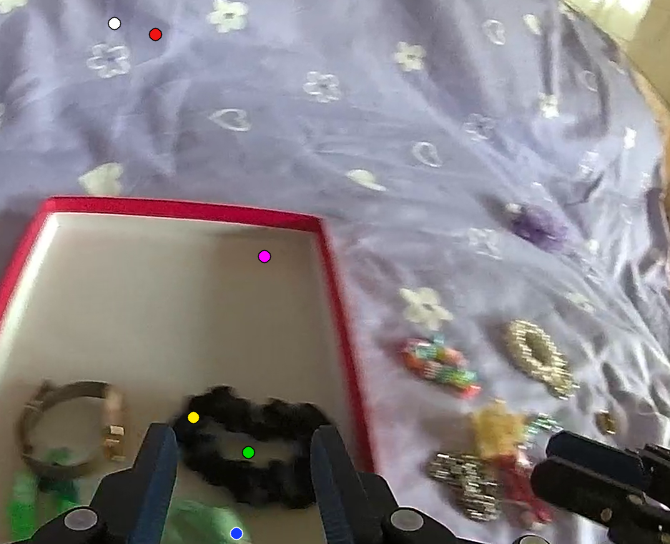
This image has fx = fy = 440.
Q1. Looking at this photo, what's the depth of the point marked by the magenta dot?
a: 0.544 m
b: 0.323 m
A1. b

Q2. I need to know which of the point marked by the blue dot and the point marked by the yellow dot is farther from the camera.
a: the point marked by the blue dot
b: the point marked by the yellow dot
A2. b

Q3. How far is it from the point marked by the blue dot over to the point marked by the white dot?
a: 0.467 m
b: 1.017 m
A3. a

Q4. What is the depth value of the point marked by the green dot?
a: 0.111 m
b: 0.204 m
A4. b

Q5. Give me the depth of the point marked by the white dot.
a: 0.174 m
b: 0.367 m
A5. b

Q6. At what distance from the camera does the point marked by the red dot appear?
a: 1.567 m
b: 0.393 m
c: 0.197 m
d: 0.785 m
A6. b

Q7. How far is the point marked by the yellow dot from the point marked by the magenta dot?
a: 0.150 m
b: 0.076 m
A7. a

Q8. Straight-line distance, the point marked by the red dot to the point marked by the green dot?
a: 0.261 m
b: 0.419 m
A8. b

